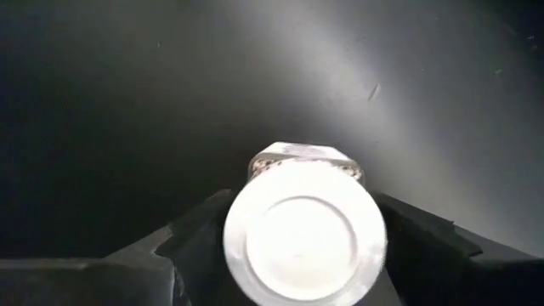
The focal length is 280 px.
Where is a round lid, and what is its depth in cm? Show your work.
Pixel: (304, 241)
Edges: (223, 233), (385, 233)
Size in pixels = 385 − 223 = 162 px
Real size ≈ 4.9 cm
Depth = focal length × real size / size in pixels = 280 × 4.9 / 162 = 8.5 cm
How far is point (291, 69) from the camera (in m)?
0.184
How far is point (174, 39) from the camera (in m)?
0.191
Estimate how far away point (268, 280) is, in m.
0.084
